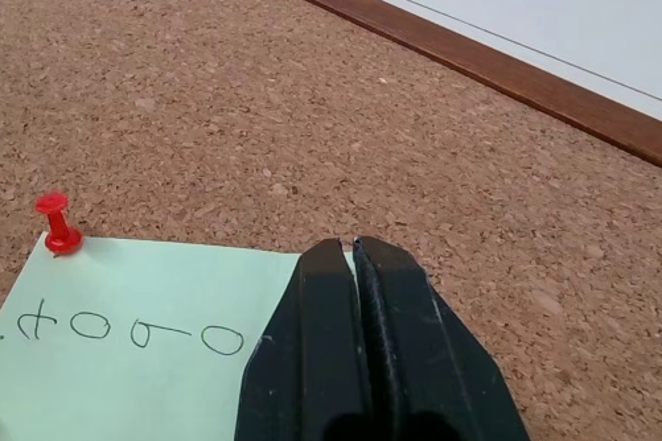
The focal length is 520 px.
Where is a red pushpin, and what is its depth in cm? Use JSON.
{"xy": [62, 240], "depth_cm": 11.9}
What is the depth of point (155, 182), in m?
0.136
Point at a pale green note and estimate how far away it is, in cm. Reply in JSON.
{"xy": [115, 386], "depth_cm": 9.9}
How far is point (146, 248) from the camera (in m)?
0.121
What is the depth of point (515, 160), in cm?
14.4
